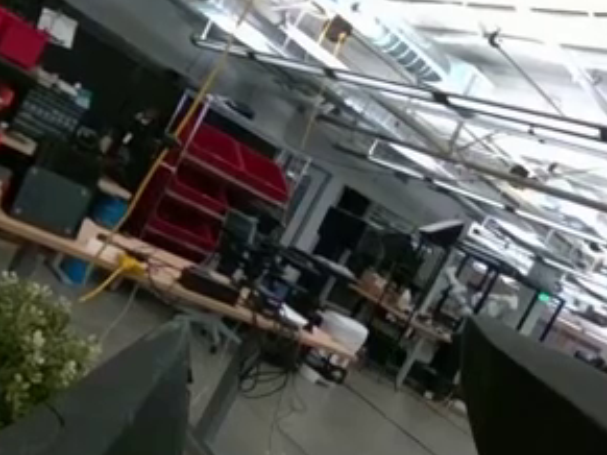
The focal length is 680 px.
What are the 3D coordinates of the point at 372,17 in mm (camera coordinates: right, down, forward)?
(460, -1426, 4596)

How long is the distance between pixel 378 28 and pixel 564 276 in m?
2.293

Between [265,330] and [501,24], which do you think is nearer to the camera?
[265,330]

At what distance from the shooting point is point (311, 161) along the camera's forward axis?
17.475 feet

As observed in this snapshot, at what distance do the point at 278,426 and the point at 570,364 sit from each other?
146.74 inches

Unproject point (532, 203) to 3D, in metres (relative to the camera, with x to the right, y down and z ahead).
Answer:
(1.756, -0.185, 5.290)

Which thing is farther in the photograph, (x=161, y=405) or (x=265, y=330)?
(x=265, y=330)

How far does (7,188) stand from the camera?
7.105 feet

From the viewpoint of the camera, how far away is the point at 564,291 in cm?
507.6

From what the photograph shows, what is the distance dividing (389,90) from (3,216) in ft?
12.045

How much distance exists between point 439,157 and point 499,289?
1129 mm

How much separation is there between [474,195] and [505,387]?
555.0 cm

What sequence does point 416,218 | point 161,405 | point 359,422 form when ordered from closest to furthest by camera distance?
point 161,405
point 359,422
point 416,218

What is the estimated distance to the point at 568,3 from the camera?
155.74 inches

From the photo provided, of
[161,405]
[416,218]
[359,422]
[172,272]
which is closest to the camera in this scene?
[161,405]

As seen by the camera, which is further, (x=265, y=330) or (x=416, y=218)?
(x=416, y=218)

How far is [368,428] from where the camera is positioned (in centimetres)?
433.3

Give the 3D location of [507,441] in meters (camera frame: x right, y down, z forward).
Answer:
(0.027, 0.028, 0.090)

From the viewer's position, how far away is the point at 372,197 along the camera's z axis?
5.440 m

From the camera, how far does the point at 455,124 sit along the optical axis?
213.04 inches

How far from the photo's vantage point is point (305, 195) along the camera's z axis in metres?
5.204

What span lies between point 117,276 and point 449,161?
3699 millimetres

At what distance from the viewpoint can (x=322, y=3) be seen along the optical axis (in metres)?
4.776
